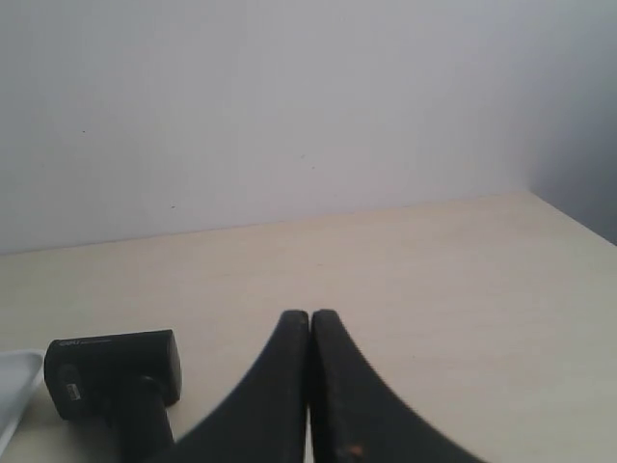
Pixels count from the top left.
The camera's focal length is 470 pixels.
From the lens, the spot at pixel (475, 393) is about 386mm away.
The camera depth at the spot at pixel (248, 334) is 477mm.
A straight line from the spot at pixel (154, 314) to the spot at pixel (248, 334) would be 117mm long.
Measured from the camera, the farther of the spot at pixel (559, 428) and the spot at pixel (154, 314) is the spot at pixel (154, 314).
The spot at pixel (73, 367) sits 367mm from the camera.
In the real scene, the spot at pixel (559, 428) and the spot at pixel (229, 377) are separated by 264mm, point to point.
The range from the camera to the spot at pixel (229, 377) is 424mm.
The spot at pixel (216, 292) lies at roughly 553mm from the camera.
